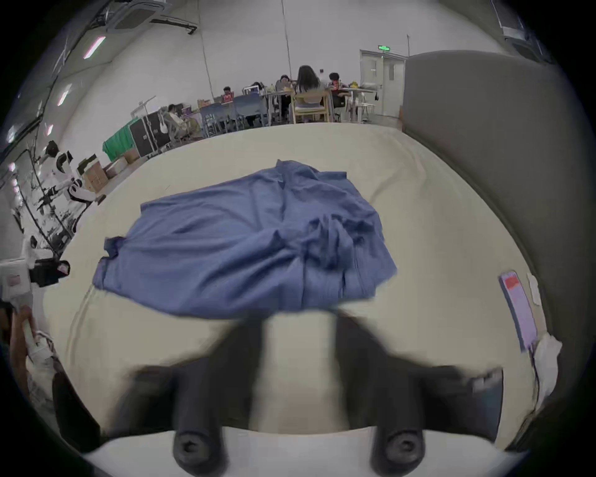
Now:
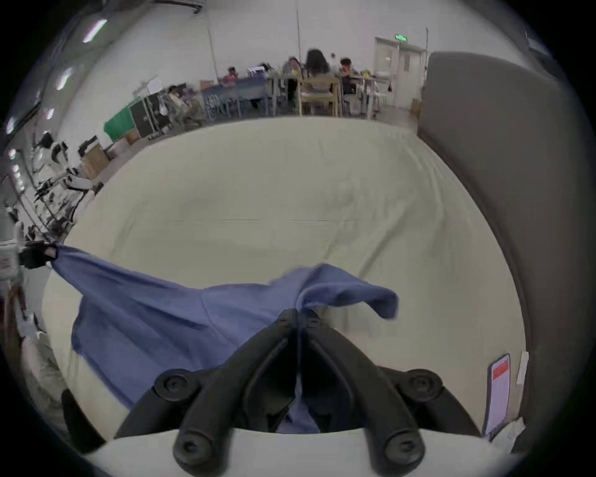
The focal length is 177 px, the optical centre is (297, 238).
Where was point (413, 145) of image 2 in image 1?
[399, 138]
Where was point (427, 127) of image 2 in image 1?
[409, 122]
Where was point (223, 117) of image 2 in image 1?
[220, 135]
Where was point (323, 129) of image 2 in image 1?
[321, 130]
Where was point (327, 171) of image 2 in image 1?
[328, 155]
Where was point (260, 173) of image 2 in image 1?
[274, 159]
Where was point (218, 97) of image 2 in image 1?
[215, 116]
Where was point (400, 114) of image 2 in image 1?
[388, 121]
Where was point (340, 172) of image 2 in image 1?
[339, 155]
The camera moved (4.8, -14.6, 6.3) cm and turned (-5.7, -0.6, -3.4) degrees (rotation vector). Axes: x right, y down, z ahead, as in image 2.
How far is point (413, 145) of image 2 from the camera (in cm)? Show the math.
Same point in image 1: (399, 138)
Lens distortion: too large to triangulate
Estimated depth ≈ 57.6 cm
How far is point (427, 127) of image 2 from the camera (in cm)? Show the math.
Same point in image 1: (409, 122)
Lens distortion: too large to triangulate
Estimated depth ≈ 58.6 cm
